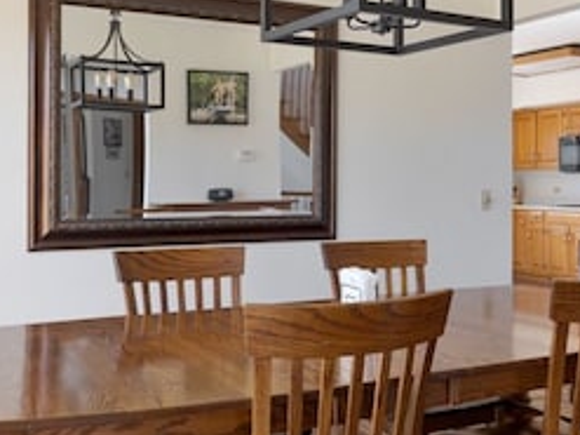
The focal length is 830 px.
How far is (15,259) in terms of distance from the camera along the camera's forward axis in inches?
134

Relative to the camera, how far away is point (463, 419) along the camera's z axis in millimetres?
2718

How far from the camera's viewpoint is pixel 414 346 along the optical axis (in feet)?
5.41

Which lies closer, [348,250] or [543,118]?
[348,250]

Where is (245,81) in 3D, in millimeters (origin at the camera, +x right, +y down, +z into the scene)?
(-205, -637, 3857)

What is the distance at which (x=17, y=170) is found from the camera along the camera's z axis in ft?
11.2

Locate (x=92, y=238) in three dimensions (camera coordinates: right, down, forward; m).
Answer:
(-0.83, 0.09, 3.52)

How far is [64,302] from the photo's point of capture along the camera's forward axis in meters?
3.51

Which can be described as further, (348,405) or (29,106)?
(29,106)

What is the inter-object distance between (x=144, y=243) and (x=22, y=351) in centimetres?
154

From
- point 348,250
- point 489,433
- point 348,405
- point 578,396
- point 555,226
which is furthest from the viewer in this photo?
point 555,226

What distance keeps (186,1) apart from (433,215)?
168 centimetres

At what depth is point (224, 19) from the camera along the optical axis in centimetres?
377

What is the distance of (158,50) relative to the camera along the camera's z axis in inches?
143

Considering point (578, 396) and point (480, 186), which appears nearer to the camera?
point (578, 396)

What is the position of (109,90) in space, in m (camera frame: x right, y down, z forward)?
(-0.77, -0.55, 3.56)

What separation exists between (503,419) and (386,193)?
5.86 feet

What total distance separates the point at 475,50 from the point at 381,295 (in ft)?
6.60

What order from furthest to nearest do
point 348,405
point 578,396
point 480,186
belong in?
1. point 480,186
2. point 578,396
3. point 348,405

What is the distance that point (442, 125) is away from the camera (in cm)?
436

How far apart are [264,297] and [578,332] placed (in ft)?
6.07

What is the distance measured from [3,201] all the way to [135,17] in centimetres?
95

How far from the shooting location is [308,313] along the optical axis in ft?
4.94
